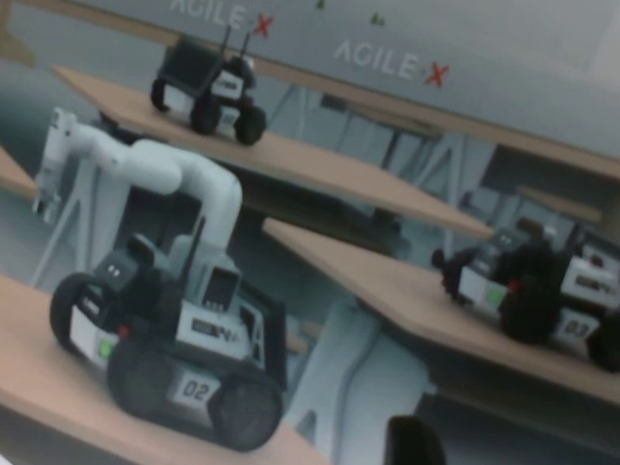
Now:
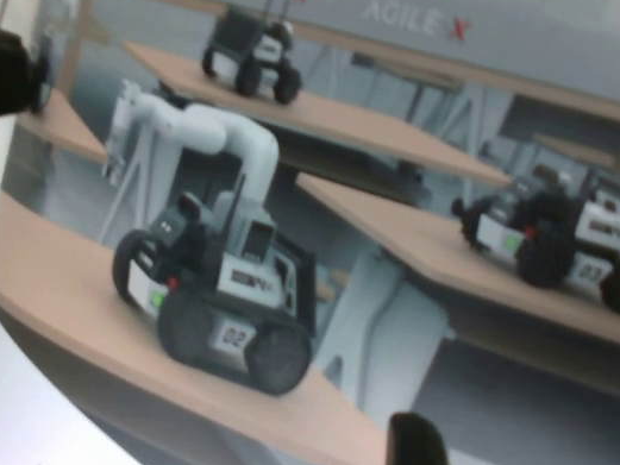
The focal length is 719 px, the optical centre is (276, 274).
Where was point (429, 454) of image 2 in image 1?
on the gripper
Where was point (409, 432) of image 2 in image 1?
on the gripper
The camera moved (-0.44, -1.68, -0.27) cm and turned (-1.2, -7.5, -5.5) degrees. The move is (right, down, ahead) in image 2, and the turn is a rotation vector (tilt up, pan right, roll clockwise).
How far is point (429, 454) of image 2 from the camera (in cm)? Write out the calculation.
Match in image 1: it moves with the camera, so can't triangulate
Depth by eye ≈ 10.0 cm
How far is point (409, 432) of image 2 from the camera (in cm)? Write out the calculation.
Match in image 1: it moves with the camera, so can't triangulate
Depth by eye ≈ 10.7 cm
